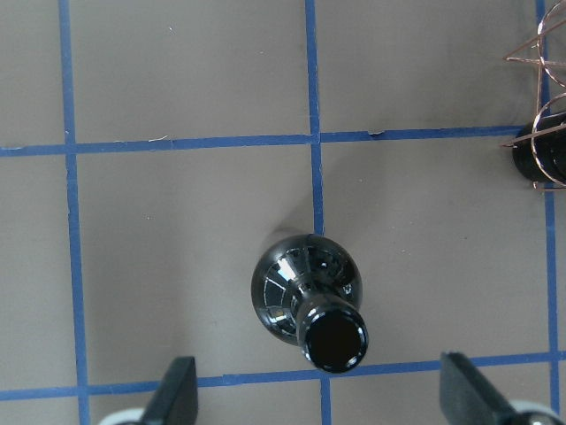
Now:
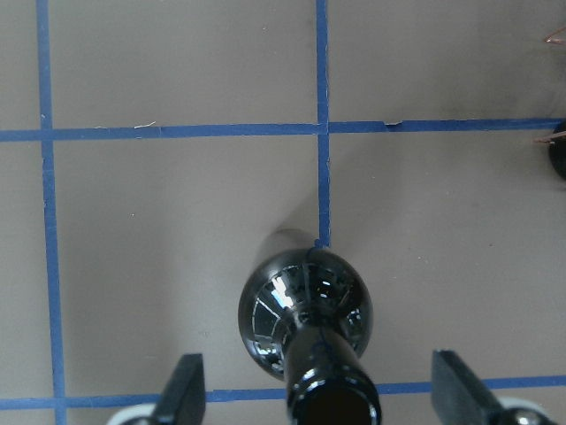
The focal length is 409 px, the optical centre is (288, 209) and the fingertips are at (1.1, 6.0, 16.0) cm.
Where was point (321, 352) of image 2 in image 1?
[320, 298]
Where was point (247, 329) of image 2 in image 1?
[260, 303]
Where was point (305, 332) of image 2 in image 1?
[310, 298]
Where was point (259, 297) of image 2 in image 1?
[268, 277]
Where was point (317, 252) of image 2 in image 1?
[315, 237]
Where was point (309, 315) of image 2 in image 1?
[310, 284]
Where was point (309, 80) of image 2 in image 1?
[302, 96]
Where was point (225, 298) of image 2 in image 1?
[232, 291]
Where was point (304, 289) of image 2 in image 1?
[305, 264]
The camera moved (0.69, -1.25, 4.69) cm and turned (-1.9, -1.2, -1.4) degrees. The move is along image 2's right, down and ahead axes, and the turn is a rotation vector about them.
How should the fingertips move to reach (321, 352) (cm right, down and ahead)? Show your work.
Same point in image 1: (320, 298)
Lens distortion: small
Corrected for the turn = (320, 298) rotated by (1.9, 1.2, 1.4) degrees = (326, 285)
Parallax in y = 285 - 352 = -67 px
Pixels from centre = 285 - 209 = 76 px
Depth = (focal length × move down - pixels from centre × move ahead) / parallax = (409 × (-1.25) - 76 × 4.69) / (-67) = (-511.25 - 356.44) / (-67) = -867.69 / (-67) = 13.0 cm
Right of the camera = (x - centre x) × depth / focal length = (321 - 288) × 13.0 / 409 = 1.0 cm
Down from the camera = (y - centre y) × depth / focal length = (352 - 209) × 13.0 / 409 = 4.5 cm
From the fingertips = (right, down, depth) - fingertips = (1.0, 4.5, 13.0) - (1.1, 6.0, 16.0) = (-0.1, -1.5, -3.0) cm
Between the fingers? maybe
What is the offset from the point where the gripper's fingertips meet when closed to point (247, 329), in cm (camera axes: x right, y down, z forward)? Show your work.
Same point in image 1: (260, 303)
Lens distortion: small
Corrected for the turn = (260, 303) rotated by (1.9, 1.2, 1.4) degrees = (267, 288)
Parallax in y = 288 - 329 = -41 px
Pixels from centre = 288 - 209 = 79 px
Depth = (focal length × move down - pixels from centre × move ahead) / parallax = (409 × (-1.25) - 79 × 4.69) / (-41) = (-511.25 - 370.51) / (-41) = -881.76 / (-41) = 21.5 cm
Right of the camera = (x - centre x) × depth / focal length = (247 - 288) × 21.5 / 409 = -2.2 cm
Down from the camera = (y - centre y) × depth / focal length = (329 - 209) × 21.5 / 409 = 6.3 cm
From the fingertips = (right, down, depth) - fingertips = (-2.2, 6.3, 21.5) - (1.1, 6.0, 16.0) = (-3.3, 0.3, 5.5) cm
Between the fingers? no
